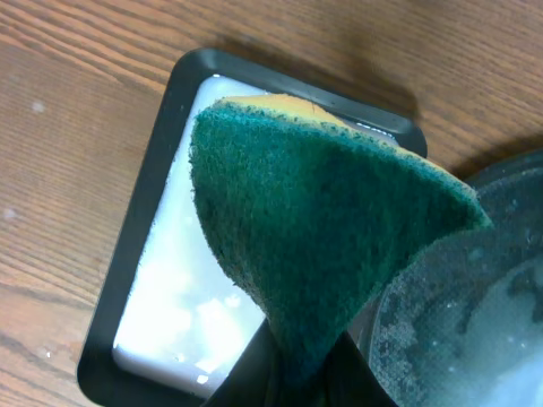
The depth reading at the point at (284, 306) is 7.3 cm.
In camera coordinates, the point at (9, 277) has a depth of 32.2 cm.
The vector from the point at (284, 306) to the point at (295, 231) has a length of 1.6 cm.
